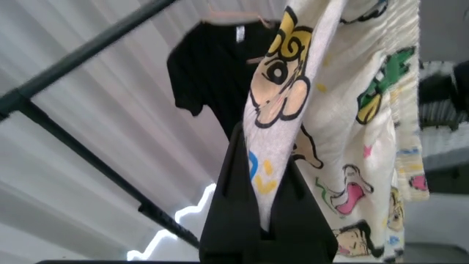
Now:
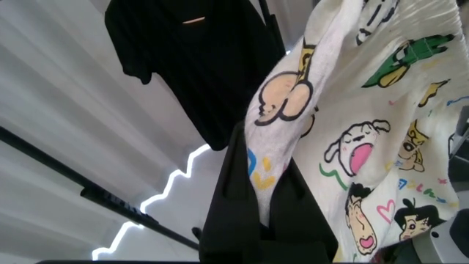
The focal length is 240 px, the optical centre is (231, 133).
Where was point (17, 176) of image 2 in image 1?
[77, 179]
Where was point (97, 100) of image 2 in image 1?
[150, 116]
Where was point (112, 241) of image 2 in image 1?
[146, 247]
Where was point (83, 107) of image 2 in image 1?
[138, 122]
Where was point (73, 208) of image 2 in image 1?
[117, 212]
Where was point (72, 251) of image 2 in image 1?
[111, 251]
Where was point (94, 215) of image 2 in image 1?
[134, 221]
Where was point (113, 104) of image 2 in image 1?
[163, 120]
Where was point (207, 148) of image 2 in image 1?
hidden
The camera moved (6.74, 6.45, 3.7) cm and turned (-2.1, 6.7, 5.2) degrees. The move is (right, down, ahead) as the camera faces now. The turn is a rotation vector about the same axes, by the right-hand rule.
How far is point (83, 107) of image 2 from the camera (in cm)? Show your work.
Match in image 1: (138, 122)
Lens distortion: small
Corrected for the turn = (138, 122) rotated by (2.1, -6.7, -5.2) degrees = (103, 123)
Shift in x = 103 - 83 = 20 px
Pixels from centre = 103 - 231 = -128 px
Depth = (focal length * move right - pixels from centre * move ahead) / shift = (240 * 6.74 - (-128) * 3.7) / 20 = (1617.6 - (-473.6)) / 20 = 2091.2 / 20 = 104.6 cm
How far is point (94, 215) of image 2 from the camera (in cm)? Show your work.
Match in image 1: (134, 221)
Lens distortion: small
Corrected for the turn = (134, 221) rotated by (2.1, -6.7, -5.2) degrees = (110, 226)
Shift in x = 110 - 94 = 16 px
Pixels from centre = 110 - 231 = -121 px
Depth = (focal length * move right - pixels from centre * move ahead) / shift = (240 * 6.74 - (-121) * 3.7) / 16 = (1617.6 - (-447.7)) / 16 = 2065.3 / 16 = 129.1 cm
